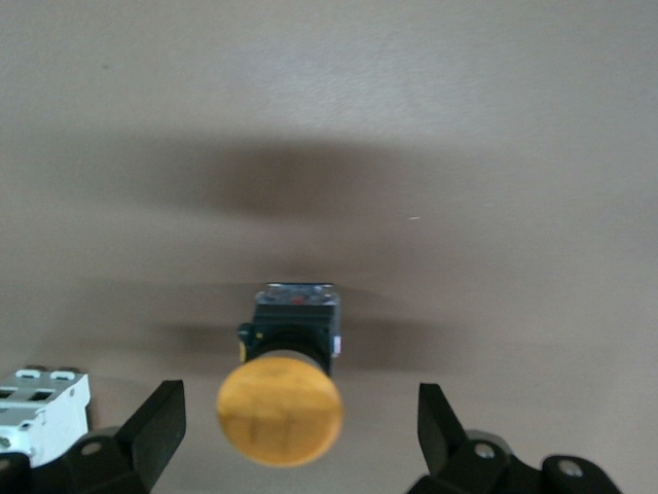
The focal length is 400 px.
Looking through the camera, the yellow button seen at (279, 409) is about 118mm away.
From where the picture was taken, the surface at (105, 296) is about 192mm away.
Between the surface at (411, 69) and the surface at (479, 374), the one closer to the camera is the surface at (411, 69).
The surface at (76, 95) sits 167mm from the camera.
